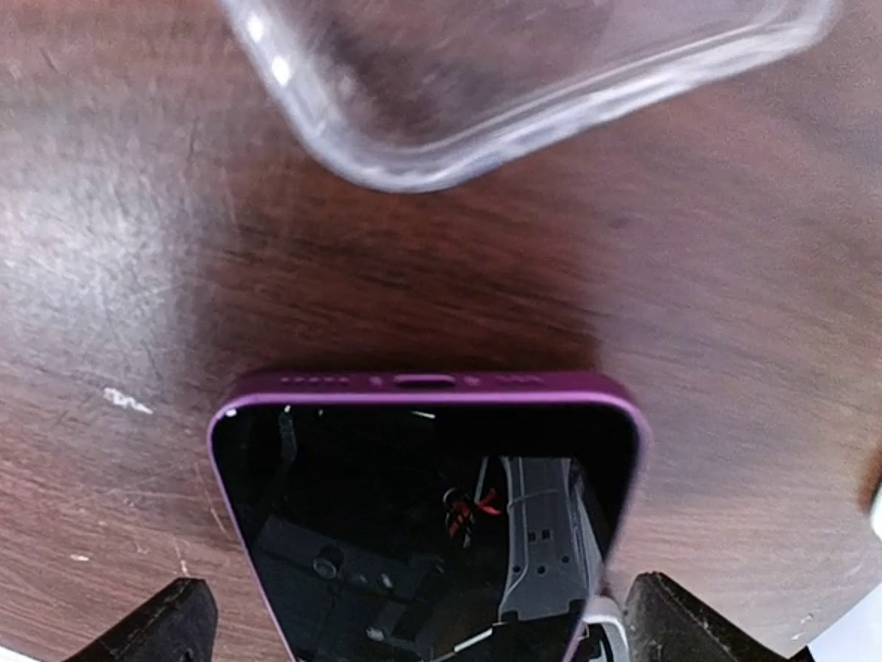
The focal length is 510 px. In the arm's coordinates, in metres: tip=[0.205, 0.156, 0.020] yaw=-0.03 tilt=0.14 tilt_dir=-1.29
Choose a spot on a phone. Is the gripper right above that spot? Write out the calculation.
Phone: pixel (428, 519)
Going straight down, the gripper lands at: (419, 612)
Gap right in the picture ≈ 0.002 m
Gap up in the picture ≈ 0.027 m
Picture right, in the arm's axes = (cos(yaw), sin(yaw)) = (cos(-0.03), sin(-0.03)) = (1.000, -0.030)
Picture up, in the arm's axes = (-sin(yaw), cos(yaw)) = (0.030, 1.000)
Move = gap right · picture right + gap up · picture up = 0.002 · (1.000, -0.030) + 0.027 · (0.030, 1.000) = (0.003, 0.027) m
Target = tip + move = (0.205, 0.156) + (0.003, 0.027) = (0.208, 0.183) m
Length of the move = √(0.003² + 0.027²) = 0.027 m
Lined up (within 0.02 m)? 0.027 ≥ 0.02, so no
